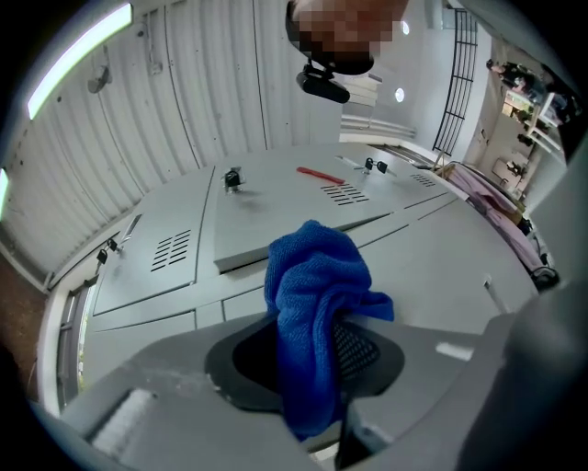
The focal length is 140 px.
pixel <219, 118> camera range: 46.9cm
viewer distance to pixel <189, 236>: 16.3cm
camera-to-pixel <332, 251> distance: 9.5cm
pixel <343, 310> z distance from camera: 9.0cm
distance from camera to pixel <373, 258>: 13.6cm
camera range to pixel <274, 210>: 16.8cm
